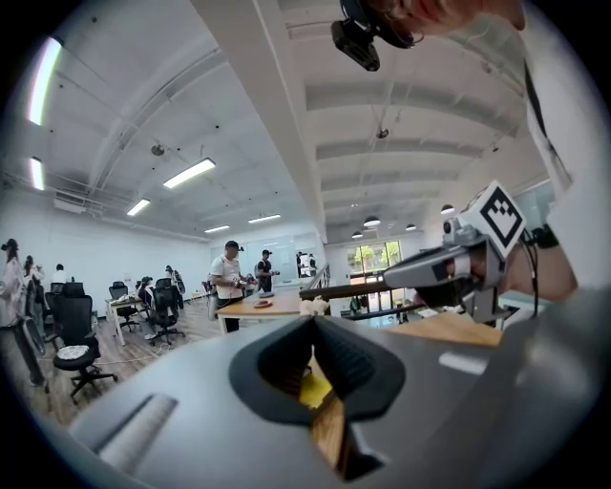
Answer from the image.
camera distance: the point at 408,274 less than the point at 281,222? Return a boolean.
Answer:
True
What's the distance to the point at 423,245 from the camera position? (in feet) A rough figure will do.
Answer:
Around 18 ft.
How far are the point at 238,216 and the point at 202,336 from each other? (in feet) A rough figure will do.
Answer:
Around 16 ft.
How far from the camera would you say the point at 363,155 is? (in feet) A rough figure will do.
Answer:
Around 10 ft.
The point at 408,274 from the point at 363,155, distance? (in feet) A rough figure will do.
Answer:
Around 13 ft.
